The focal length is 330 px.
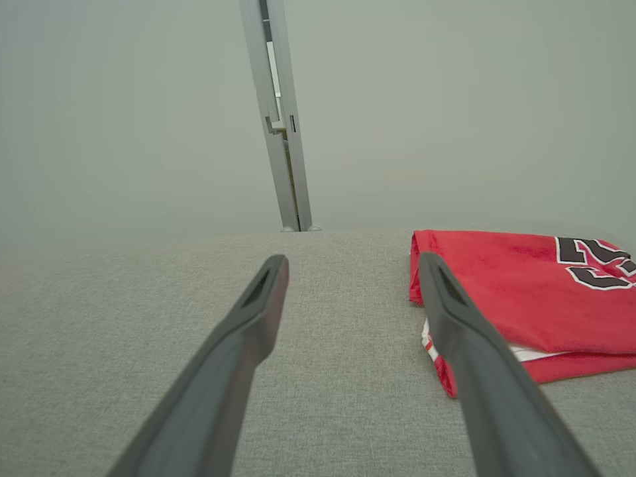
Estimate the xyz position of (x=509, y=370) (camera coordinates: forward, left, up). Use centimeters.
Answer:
(6.5, -4.0, -2.7)

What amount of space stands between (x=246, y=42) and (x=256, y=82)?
76 mm

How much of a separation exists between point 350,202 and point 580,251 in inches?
20.41

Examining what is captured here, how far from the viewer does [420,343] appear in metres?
0.271

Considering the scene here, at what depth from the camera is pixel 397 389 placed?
239 millimetres

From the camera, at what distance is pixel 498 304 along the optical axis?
263 millimetres

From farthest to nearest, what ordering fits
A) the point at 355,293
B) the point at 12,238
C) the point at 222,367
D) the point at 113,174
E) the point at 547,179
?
the point at 12,238 → the point at 113,174 → the point at 547,179 → the point at 355,293 → the point at 222,367

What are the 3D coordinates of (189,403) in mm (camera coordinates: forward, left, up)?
(64, 24, -32)

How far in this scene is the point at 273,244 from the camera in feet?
1.546

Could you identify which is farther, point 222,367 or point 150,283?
point 150,283

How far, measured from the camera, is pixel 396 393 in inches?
9.27

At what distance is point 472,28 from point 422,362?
0.629m

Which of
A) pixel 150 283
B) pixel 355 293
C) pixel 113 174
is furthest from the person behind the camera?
pixel 113 174

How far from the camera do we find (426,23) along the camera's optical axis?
1.947ft

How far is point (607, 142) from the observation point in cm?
63.0

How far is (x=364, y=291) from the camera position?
13.42 inches

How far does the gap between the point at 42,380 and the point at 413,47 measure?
72.8cm

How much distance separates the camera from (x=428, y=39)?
604mm

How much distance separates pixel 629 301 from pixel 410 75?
55.0 centimetres

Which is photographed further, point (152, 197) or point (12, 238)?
point (12, 238)

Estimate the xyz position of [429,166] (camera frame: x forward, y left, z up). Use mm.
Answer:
(713, -250, 161)

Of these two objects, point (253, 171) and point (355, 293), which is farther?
point (253, 171)

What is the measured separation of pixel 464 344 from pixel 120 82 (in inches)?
34.73
